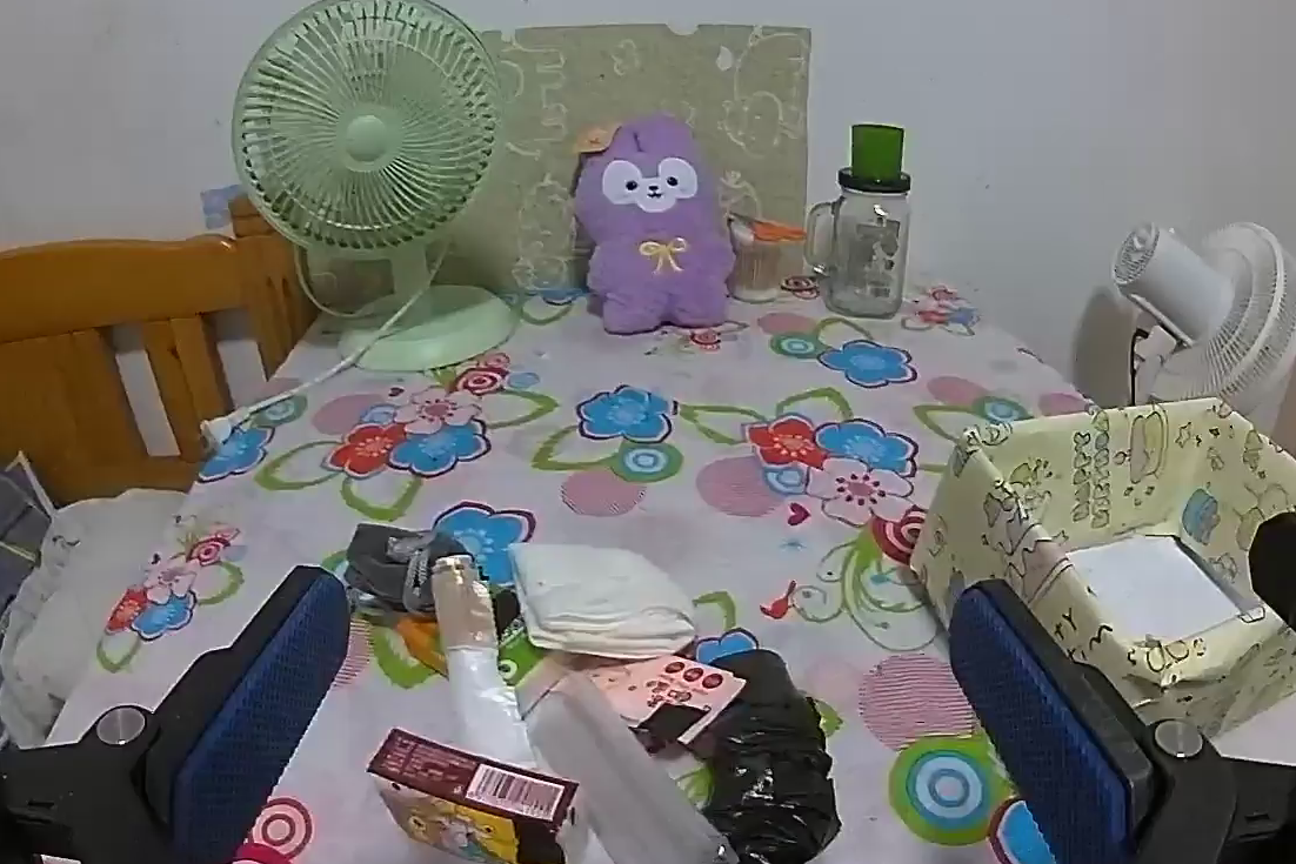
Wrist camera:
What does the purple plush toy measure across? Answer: 12.8 cm.
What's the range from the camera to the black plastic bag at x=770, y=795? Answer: 22.2 cm.
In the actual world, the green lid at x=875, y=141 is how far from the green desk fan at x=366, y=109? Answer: 44.9 cm.
